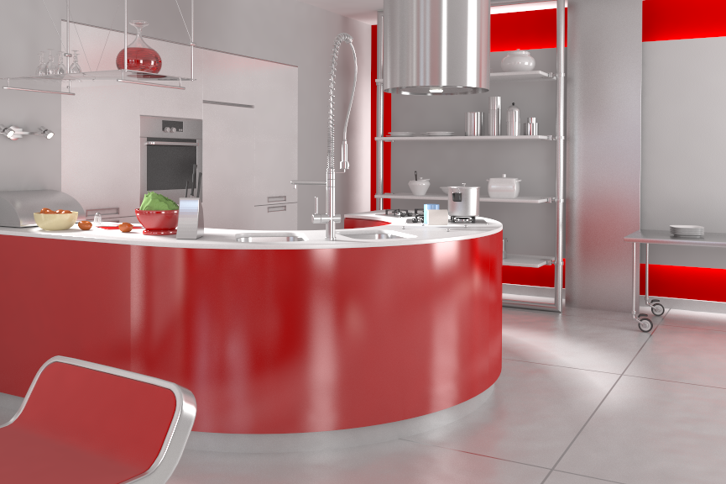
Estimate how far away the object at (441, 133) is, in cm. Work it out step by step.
Endpoints: (426, 133), (453, 133)
Real span ≈ 23.5 cm
Span in pixels = 453 − 426 = 27 px
Focal length ≈ 740 px
Depth = focal length × real span ÷ span in pixels = 740 × 23.5 ÷ 27 = 644.1 cm
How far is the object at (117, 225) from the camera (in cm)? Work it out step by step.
Endpoints: (96, 226), (142, 226)
Real span ≈ 23.6 cm
Span in pixels = 142 − 96 = 46 px
Depth = focal length × real span ÷ span in pixels = 740 × 23.6 ÷ 46 = 379.7 cm
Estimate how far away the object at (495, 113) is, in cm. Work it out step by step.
Endpoints: (494, 96), (494, 135)
Real span ≈ 33.1 cm
Span in pixels = 135 − 96 = 39 px
Depth = focal length × real span ÷ span in pixels = 740 × 33.1 ÷ 39 = 628.1 cm
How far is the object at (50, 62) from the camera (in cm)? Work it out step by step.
Endpoints: (51, 49), (47, 75)
Real span ≈ 12.7 cm
Span in pixels = √((51 − 47)² + (75 − 49)²) = 26 px
Depth = focal length × real span ÷ span in pixels = 740 × 12.7 ÷ 26 = 361.5 cm
